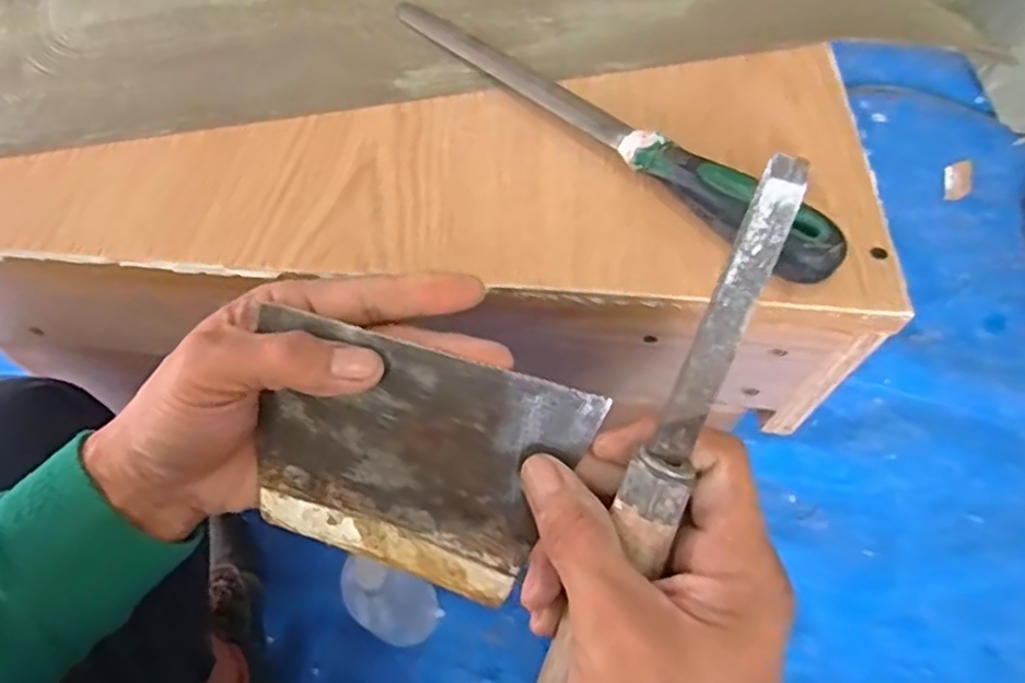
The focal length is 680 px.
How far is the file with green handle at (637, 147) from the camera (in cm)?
37.5
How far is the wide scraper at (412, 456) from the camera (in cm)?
28.8
